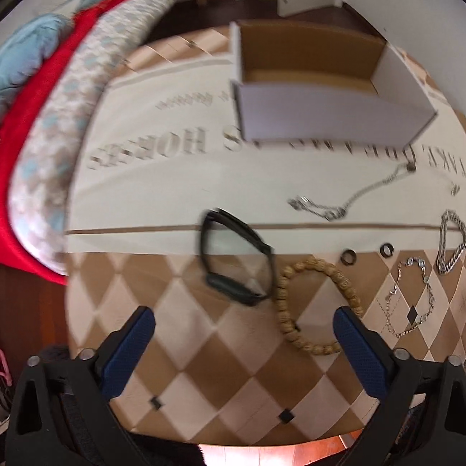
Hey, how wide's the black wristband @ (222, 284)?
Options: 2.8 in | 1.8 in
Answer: 2.8 in
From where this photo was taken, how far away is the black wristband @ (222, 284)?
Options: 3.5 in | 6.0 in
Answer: 6.0 in
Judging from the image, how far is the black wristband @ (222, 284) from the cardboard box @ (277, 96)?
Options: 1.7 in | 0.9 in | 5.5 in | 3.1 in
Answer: 5.5 in
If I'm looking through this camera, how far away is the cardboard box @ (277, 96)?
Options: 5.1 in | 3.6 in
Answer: 5.1 in
